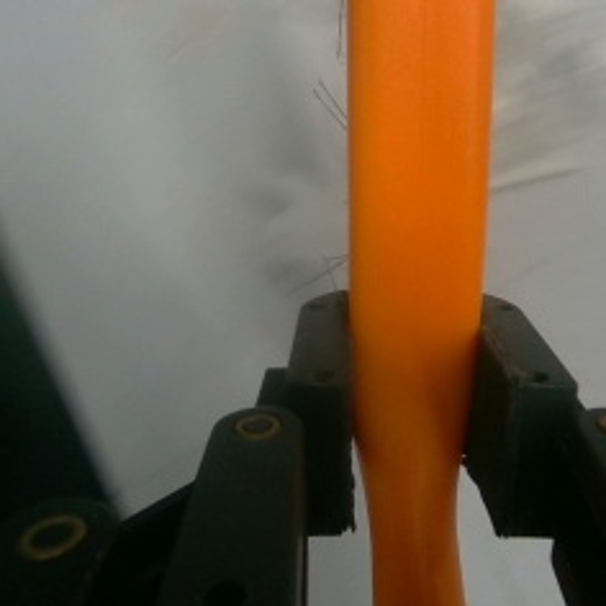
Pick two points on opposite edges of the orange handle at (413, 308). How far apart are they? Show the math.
Actual size ≈ 2.0 cm
Edges: (353, 308), (478, 308)
Apparent size = 478 - 353 = 125 px
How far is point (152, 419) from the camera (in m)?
0.20
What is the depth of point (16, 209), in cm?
21.6
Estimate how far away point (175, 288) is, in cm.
21.0
